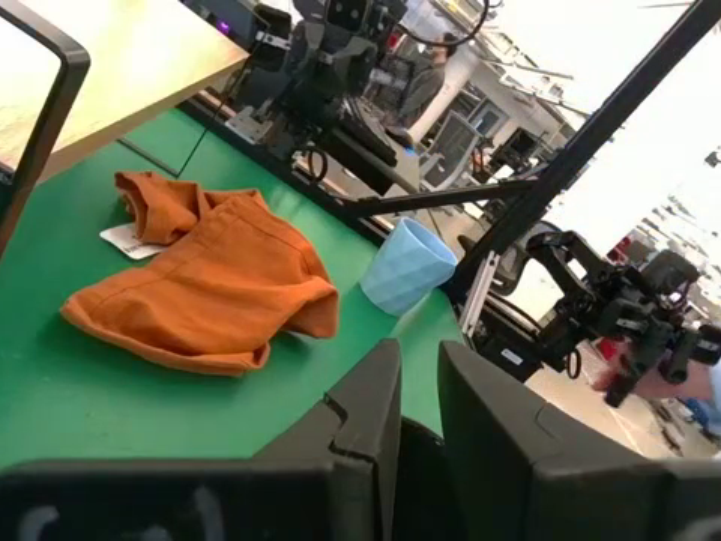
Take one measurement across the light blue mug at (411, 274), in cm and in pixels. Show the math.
Physical span ≈ 7.8 cm
Opposite edges: (379, 251), (432, 289)
Apparent span = sqrt((432 - 379)^2 + (289 - 251)^2) = 65 px
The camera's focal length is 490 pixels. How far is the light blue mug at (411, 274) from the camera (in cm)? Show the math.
Depth = focal length * physical span / apparent span = 490 * 7.8 / 65 = 58.8 cm
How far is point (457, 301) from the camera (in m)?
0.785
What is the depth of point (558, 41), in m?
3.340
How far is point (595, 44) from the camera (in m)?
3.249
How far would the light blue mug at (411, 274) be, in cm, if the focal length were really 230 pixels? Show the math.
Depth = focal length * physical span / apparent span = 230 * 7.8 / 65 = 27.6 cm
